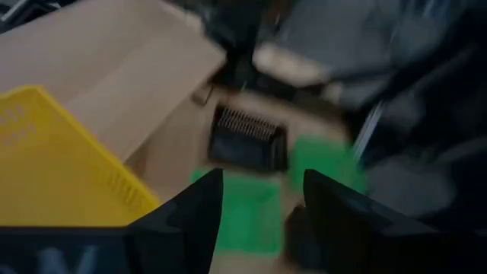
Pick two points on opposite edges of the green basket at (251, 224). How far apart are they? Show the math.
Actual span ≈ 12.1 cm
Edges: (248, 252), (256, 179)
Span in pixels = sqrt((256 - 248)^2 + (252 - 179)^2) = 73 px
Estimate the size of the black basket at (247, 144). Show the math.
Actual span ≈ 15.7 cm
Edges: (211, 130), (286, 148)
Span in pixels = sqrt((286 - 211)^2 + (148 - 130)^2) = 77 px
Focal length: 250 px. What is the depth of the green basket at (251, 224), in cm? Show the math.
Depth = focal length * actual span / span in pixels = 250 * 12.1 / 73 = 41.4 cm
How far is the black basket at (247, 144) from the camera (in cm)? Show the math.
Depth = focal length * actual span / span in pixels = 250 * 15.7 / 77 = 51.0 cm
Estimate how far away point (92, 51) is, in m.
0.30
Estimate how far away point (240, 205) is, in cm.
43.7
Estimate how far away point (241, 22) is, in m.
0.44
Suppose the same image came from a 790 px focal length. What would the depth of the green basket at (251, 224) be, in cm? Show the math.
Depth = focal length * actual span / span in pixels = 790 * 12.1 / 73 = 130.9 cm
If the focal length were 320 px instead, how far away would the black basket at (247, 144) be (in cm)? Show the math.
Depth = focal length * actual span / span in pixels = 320 * 15.7 / 77 = 65.2 cm
